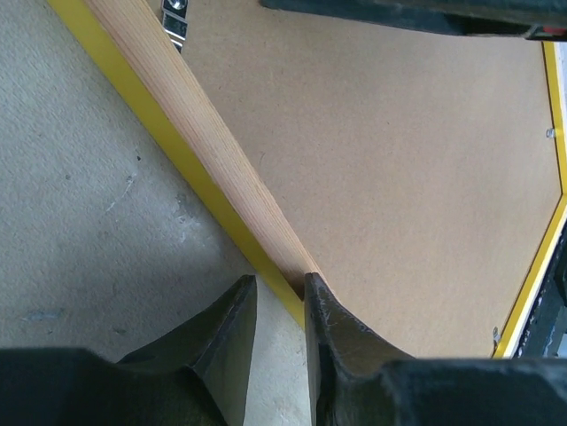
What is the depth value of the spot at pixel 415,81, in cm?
~21.0cm.

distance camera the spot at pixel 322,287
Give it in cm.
~12.4cm.

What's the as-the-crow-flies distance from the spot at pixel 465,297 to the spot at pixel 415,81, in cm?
~16.3cm.

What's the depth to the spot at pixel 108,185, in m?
~0.119m.

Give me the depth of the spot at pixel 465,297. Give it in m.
~0.275m.

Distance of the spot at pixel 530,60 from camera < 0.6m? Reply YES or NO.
YES.

